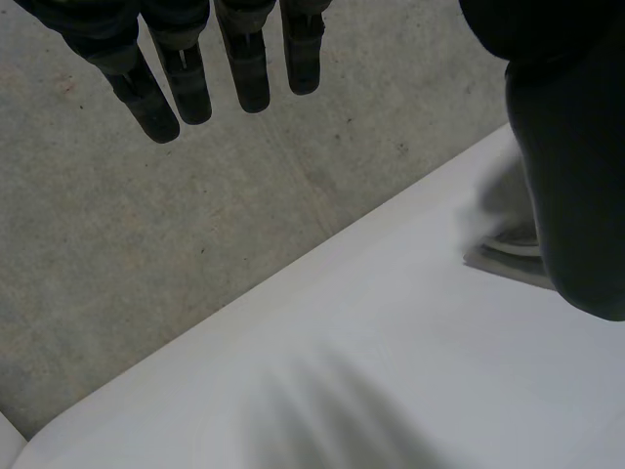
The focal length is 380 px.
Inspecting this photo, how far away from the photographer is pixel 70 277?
1.881 feet

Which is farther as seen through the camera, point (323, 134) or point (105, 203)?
point (323, 134)

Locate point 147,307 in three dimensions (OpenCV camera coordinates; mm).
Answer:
(-266, 112, 613)

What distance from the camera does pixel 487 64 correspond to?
2.638 ft

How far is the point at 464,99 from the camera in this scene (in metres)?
0.790

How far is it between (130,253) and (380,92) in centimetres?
52.6

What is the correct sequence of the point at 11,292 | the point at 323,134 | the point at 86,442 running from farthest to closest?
the point at 323,134
the point at 11,292
the point at 86,442

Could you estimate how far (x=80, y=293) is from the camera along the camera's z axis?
579 millimetres

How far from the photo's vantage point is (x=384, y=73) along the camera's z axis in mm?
724

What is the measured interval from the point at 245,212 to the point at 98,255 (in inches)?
9.30

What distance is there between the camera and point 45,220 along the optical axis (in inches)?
21.91

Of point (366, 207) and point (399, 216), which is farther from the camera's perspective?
point (366, 207)

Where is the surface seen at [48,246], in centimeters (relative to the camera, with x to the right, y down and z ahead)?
(-39.1, 1.3, 56.0)

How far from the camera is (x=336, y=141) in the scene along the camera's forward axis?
2.302ft

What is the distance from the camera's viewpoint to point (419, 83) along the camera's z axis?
2.465 ft

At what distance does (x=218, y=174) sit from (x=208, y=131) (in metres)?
0.071

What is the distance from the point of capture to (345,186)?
0.715m

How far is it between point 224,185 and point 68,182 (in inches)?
8.92

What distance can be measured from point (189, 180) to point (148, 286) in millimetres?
183

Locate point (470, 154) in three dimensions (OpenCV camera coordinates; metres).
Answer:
(0.299, -0.158, 0.729)

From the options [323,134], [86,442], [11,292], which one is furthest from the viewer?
[323,134]

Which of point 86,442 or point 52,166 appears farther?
point 52,166

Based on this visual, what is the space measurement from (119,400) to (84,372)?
10.1 centimetres
